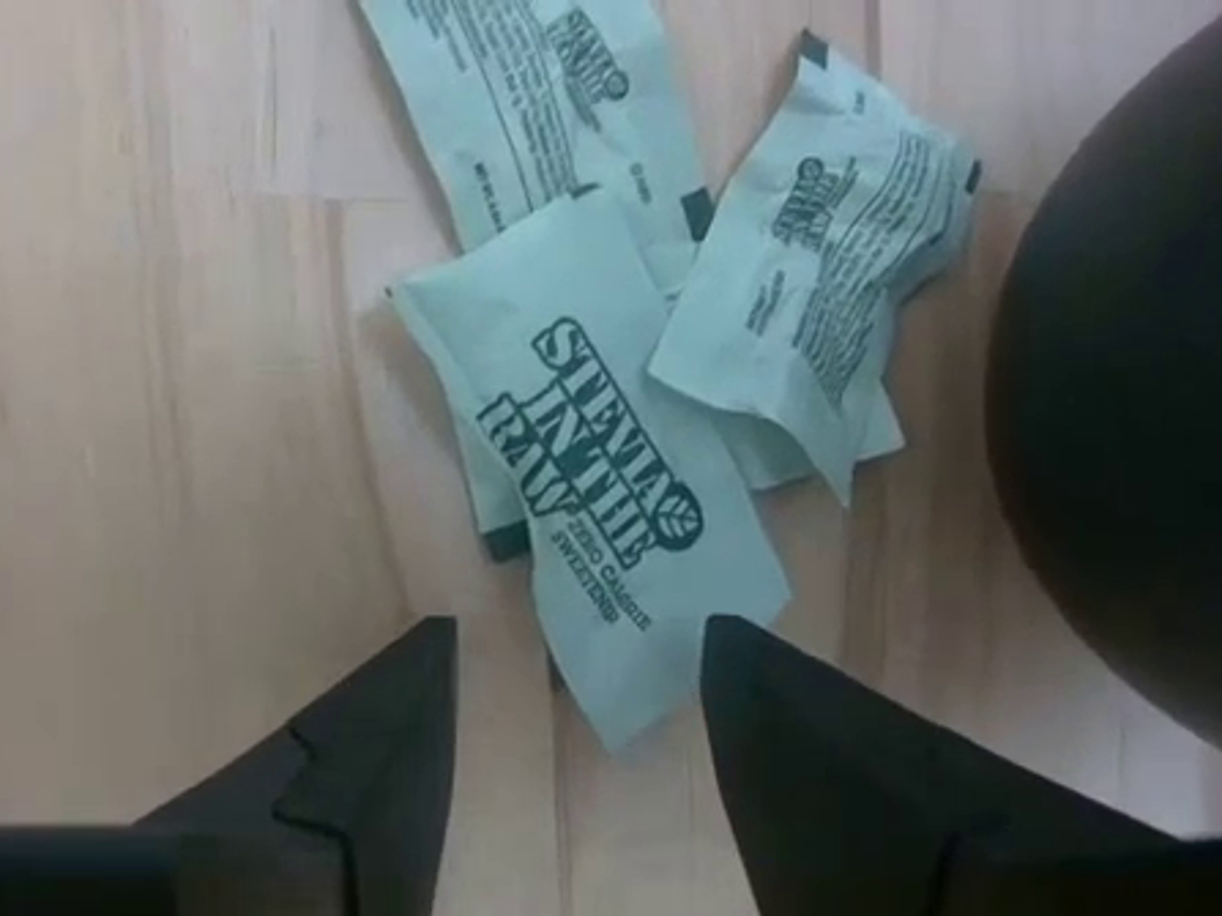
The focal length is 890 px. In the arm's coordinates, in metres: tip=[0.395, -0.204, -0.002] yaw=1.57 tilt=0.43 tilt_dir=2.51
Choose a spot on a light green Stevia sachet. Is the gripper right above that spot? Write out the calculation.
Light green Stevia sachet: pixel (534, 315)
Spot straight below the gripper: (577, 643)
Error right in the image ≈ -0.006 m
Error up in the image ≈ 0.040 m
Image right, in the arm's axes = (cos(yaw), sin(yaw)) = (cos(1.57), sin(1.57)) = (0.001, 1.000)
Image up, in the arm's axes = (-sin(yaw), cos(yaw)) = (-1.000, 0.001)
Move = error right * image right + error up * image up = -0.006 * (0.001, 1.000) + 0.040 * (-1.000, 0.001) = (-0.040, -0.006) m
Target = tip + move = (0.395, -0.204) + (-0.040, -0.006) = (0.355, -0.210) m
Distance to move = sqrt((-0.040)^2 + (-0.006)^2) = 0.040 m
Lined up (within 0.02 m)? 0.040 >= 0.02, so no
